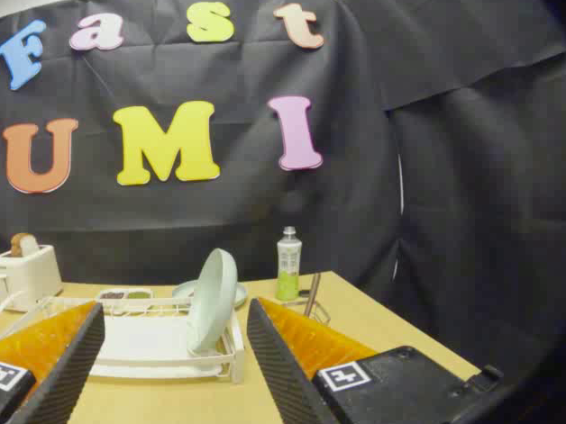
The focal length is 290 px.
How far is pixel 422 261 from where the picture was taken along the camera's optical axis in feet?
3.27

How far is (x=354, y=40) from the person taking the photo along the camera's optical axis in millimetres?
1037

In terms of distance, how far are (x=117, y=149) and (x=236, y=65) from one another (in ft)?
1.84

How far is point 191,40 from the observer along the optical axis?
0.86 m

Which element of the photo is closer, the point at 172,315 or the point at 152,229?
the point at 172,315

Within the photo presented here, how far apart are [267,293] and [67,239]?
698mm

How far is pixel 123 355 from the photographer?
392 millimetres

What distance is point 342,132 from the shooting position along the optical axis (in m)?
1.06

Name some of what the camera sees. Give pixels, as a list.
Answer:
- white wire dish rack (154, 341)
- small wire basket (316, 307)

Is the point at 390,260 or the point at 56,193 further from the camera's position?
the point at 390,260

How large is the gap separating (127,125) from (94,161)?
184 mm

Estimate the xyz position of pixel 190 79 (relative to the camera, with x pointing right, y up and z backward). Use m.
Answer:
(-0.292, 0.532, -0.879)

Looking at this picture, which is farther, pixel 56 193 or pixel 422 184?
pixel 422 184

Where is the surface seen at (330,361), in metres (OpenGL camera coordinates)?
(0.023, -0.063, -0.095)

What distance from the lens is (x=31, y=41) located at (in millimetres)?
626

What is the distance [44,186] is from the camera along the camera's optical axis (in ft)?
2.43

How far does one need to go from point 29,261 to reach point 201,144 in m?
0.68

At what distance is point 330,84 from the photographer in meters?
1.01
